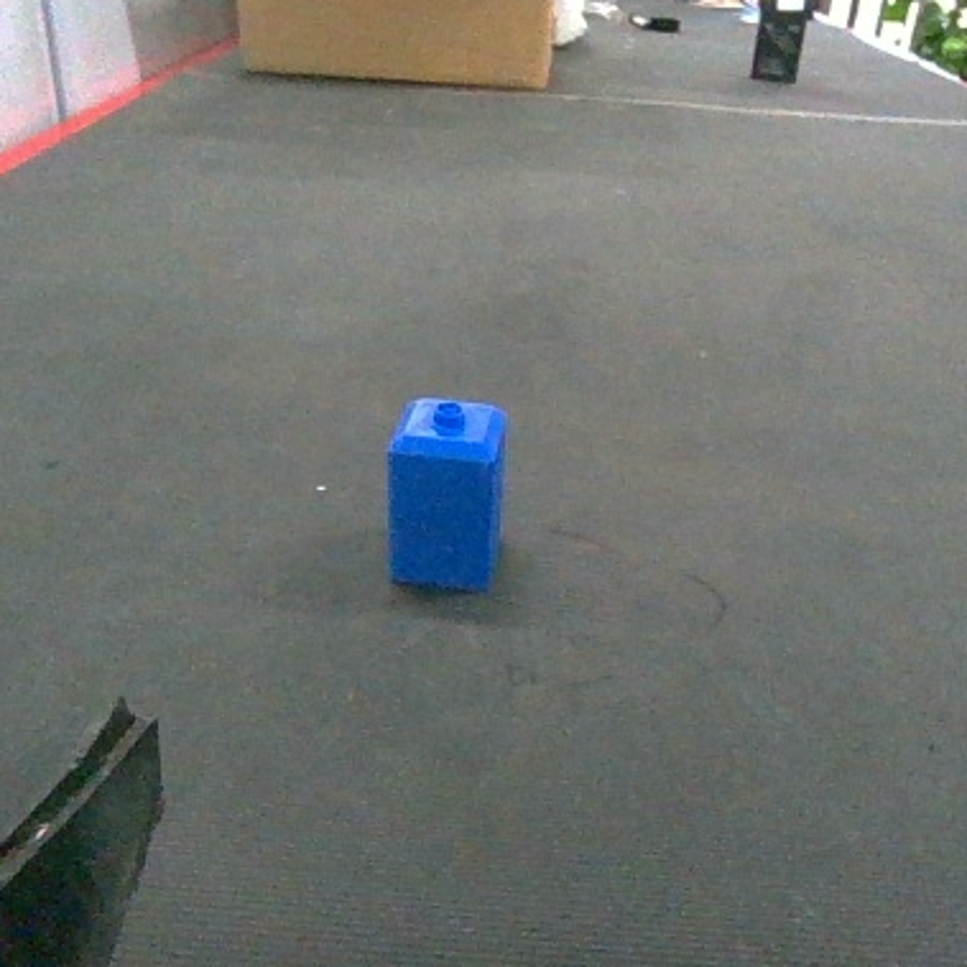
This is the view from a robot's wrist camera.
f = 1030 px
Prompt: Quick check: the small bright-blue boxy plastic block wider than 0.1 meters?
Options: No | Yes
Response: No

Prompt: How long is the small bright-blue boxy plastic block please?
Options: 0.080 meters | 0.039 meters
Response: 0.080 meters

